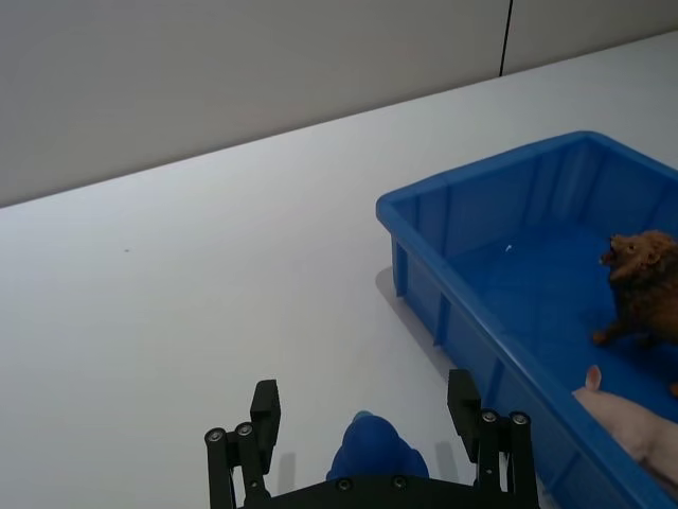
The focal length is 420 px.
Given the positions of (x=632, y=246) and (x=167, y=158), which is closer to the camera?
(x=632, y=246)

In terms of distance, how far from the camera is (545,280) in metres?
0.28

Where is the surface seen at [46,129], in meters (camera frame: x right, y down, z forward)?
(-0.285, -0.114, 0.399)

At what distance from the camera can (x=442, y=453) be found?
0.21 m

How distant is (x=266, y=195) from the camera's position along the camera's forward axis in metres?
0.39

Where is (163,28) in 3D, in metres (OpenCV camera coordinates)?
(-0.167, -0.207, 0.390)

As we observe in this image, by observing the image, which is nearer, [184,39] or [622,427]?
[622,427]

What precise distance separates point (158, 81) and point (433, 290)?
35.2cm

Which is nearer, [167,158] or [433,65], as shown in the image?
[167,158]

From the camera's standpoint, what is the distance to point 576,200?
0.32 meters

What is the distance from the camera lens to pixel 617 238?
21.2cm

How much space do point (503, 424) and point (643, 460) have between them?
7.7 cm

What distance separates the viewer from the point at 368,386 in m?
0.24

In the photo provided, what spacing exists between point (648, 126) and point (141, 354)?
52.5 centimetres

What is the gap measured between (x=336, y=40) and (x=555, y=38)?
12.98 inches

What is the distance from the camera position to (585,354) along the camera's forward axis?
238 mm

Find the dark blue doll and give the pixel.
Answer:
[371,456]

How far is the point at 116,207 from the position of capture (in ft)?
1.29
